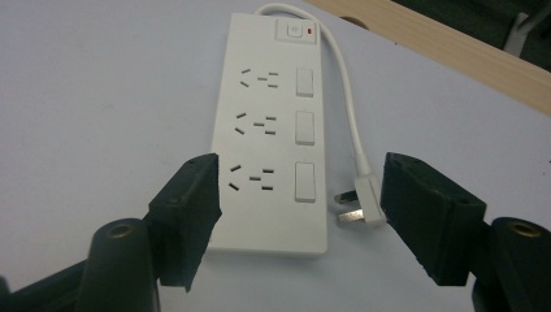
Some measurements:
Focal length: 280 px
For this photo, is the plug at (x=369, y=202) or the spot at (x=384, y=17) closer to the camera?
The plug at (x=369, y=202)
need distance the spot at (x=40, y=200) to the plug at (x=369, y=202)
Around 234 millimetres
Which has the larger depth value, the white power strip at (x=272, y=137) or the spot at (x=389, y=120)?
The spot at (x=389, y=120)
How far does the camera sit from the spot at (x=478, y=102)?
Around 275 millimetres
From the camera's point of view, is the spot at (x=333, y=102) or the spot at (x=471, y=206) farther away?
The spot at (x=333, y=102)
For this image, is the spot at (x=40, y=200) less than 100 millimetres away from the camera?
No
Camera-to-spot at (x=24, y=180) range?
Around 208 millimetres
